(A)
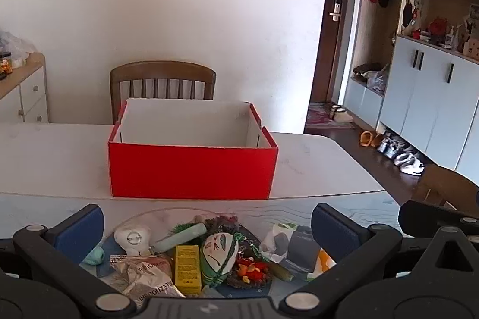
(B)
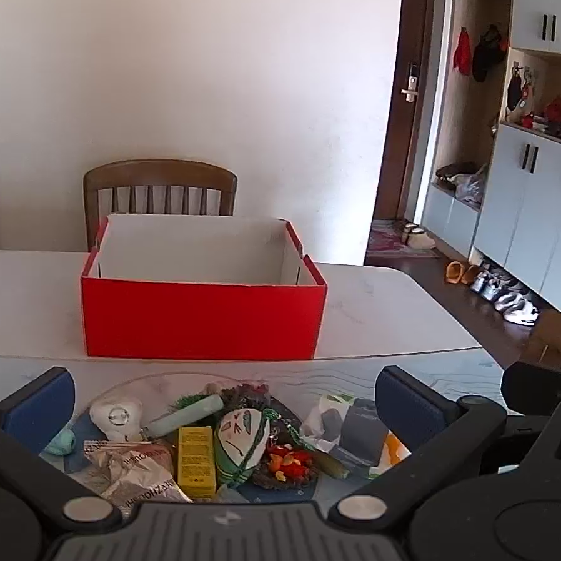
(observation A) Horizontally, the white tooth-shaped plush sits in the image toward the left.
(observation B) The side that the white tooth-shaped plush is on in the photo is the left.
